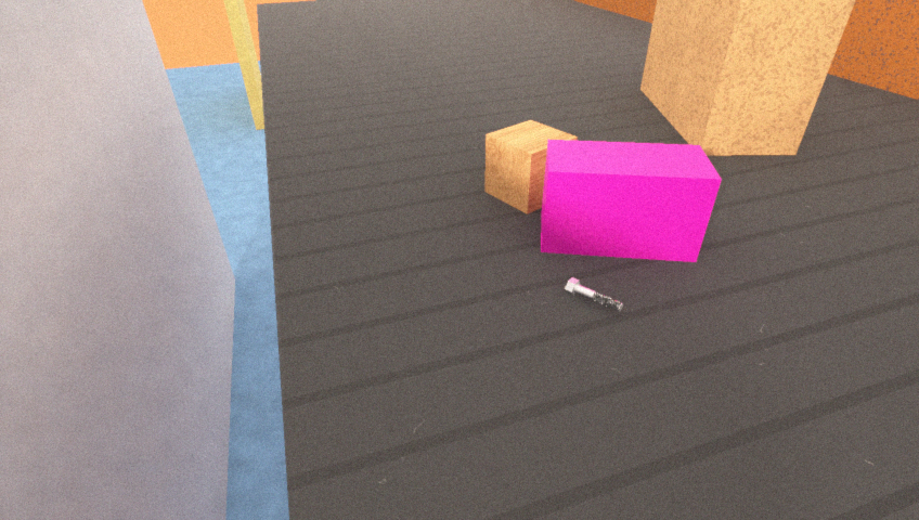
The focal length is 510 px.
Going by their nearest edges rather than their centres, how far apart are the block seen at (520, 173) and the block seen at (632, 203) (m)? 0.007 m
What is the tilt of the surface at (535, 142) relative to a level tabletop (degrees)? 0°
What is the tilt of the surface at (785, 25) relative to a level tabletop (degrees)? 90°
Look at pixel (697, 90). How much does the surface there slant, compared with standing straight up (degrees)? 0°
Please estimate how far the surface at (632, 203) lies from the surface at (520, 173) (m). 0.098 m
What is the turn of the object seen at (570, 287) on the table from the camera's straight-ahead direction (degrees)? 50°
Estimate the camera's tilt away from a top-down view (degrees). 55°
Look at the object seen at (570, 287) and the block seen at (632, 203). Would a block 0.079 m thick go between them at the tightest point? no
